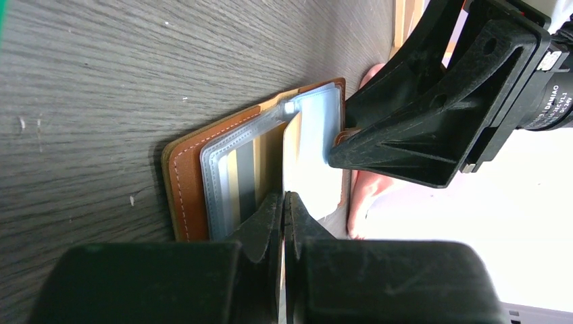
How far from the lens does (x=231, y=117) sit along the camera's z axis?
0.117 m

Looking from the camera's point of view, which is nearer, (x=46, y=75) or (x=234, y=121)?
(x=46, y=75)

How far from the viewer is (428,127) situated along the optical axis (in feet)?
0.577

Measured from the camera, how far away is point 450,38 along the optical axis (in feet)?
0.613

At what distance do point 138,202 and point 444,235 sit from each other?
0.687 metres

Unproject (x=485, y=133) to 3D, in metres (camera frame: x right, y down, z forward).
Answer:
(0.120, -0.018, 0.174)

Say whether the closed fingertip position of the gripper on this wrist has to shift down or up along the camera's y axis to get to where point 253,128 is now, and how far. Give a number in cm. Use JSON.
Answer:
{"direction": "up", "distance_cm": 3.3}

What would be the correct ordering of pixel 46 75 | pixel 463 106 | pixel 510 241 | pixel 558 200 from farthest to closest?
1. pixel 510 241
2. pixel 558 200
3. pixel 463 106
4. pixel 46 75

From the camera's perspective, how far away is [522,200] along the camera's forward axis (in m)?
0.568

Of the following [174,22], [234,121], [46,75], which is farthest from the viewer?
[234,121]

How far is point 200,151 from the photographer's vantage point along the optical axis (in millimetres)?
100

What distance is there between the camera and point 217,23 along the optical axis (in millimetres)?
105

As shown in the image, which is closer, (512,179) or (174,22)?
(174,22)

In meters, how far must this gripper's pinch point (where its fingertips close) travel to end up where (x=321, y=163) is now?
0.060

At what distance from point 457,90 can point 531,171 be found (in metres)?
0.564

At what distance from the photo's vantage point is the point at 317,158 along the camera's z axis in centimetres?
19.3

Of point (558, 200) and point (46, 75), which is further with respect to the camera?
point (558, 200)

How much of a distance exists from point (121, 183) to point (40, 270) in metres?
0.027

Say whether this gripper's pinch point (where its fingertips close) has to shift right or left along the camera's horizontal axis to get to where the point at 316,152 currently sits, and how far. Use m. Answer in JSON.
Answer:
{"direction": "right", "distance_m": 0.022}

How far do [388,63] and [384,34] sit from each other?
28.0 cm

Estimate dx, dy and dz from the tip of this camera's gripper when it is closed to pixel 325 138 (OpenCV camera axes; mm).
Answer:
(29, -35, 48)

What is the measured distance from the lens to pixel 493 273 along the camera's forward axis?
60.4cm

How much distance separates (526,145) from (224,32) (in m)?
0.657

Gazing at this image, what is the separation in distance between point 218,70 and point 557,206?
0.703 metres

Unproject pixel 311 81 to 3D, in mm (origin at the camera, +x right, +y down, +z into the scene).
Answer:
(18, -57, 202)

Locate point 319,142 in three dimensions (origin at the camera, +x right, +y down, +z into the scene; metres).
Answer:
(0.022, -0.014, 0.192)

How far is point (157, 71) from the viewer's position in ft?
0.282
